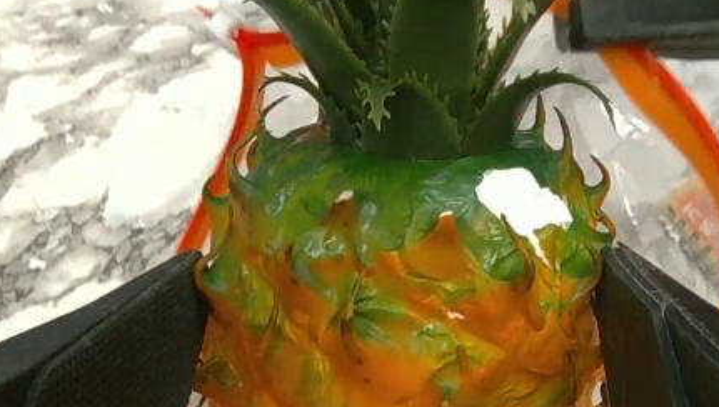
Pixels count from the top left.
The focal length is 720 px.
Q1. What depth would a depth sensor at the camera report for the spot at 276,180? Answer in centimeters.
A1. Around 13.2 cm.

Q2. Compute the depth of the spot at 302,286 in camera coordinates. Answer in centimeters.
A2. Around 12.2 cm.

Q3. Compare the spot at 170,42 with the spot at 4,344: which one is closer to the camera?
A3. The spot at 4,344.

Q4. Please tell me the depth of the spot at 673,200 as seen from the camera. Answer in centimeters.
A4. Around 49.9 cm.

Q5. How far away from the viewer does the spot at 474,150 sit? Answer in centimeters.
A5. Around 12.9 cm.

